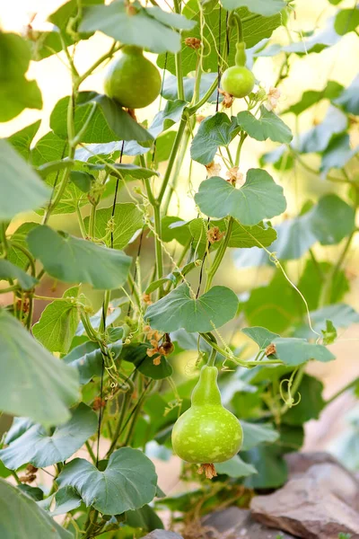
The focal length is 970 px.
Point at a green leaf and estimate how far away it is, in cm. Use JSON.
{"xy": [78, 259], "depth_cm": 140.6}
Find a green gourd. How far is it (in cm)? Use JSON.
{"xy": [206, 425], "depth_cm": 155.1}
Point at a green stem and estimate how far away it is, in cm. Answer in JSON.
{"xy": [219, 255], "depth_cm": 166.1}
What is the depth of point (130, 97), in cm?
150.8
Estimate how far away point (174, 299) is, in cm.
164.2
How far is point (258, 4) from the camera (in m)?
1.492
